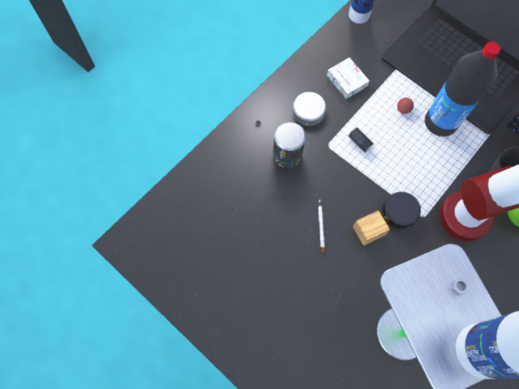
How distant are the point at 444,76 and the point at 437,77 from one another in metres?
0.020

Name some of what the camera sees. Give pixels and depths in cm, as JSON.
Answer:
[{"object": "bottle", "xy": [462, 91], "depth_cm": 113.8}, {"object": "nut", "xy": [464, 284], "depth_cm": 88.6}]

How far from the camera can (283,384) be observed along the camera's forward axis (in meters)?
1.113

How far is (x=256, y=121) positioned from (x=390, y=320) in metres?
0.585

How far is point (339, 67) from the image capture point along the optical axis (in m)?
1.365

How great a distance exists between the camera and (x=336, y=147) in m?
1.313

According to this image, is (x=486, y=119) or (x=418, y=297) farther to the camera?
(x=486, y=119)

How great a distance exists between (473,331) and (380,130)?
2.127 ft

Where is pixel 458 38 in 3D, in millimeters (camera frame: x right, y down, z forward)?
(548, -430, 1419)

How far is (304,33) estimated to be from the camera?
242.1 centimetres

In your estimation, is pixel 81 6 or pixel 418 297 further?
pixel 81 6

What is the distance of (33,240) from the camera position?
205.9 centimetres

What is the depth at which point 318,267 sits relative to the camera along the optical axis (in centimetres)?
120.5

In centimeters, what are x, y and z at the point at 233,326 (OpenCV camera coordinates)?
(-5.7, 29.6, 115.6)

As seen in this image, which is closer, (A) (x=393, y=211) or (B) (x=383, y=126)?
(A) (x=393, y=211)

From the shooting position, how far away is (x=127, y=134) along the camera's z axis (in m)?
2.227

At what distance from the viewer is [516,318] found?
67.4 cm

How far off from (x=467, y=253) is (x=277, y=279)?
17.90 inches
